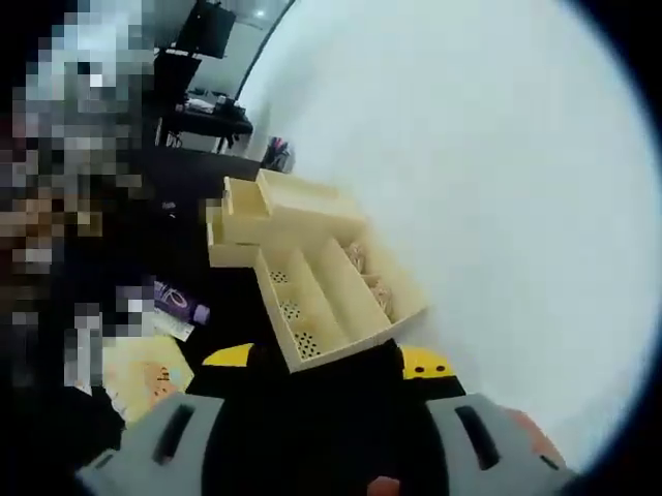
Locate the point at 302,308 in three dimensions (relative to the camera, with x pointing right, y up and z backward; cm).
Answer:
(-4.6, -10.9, -38.2)

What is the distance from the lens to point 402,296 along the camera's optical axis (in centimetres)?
36.1

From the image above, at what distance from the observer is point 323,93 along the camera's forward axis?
2.194 feet

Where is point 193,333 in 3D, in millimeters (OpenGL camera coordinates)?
(-190, -121, -251)

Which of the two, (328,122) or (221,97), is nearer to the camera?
(328,122)

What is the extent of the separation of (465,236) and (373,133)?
0.336 meters

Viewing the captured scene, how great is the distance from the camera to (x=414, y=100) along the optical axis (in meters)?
0.388

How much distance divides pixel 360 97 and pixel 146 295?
68.2cm

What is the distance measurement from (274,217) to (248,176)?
44.1 centimetres

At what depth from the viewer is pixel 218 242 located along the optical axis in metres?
0.332

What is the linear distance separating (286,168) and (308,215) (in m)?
0.562

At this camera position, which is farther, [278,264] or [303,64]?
[303,64]

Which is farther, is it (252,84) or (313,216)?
(252,84)

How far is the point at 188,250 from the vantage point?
13.84 inches

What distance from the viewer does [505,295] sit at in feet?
0.840

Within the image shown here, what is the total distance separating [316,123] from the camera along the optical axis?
27.16 inches

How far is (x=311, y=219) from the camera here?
1.252ft

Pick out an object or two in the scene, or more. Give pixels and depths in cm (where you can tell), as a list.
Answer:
- purple bottle [178, 302]: 24.3 cm
- cream compartment organizer [331, 301]
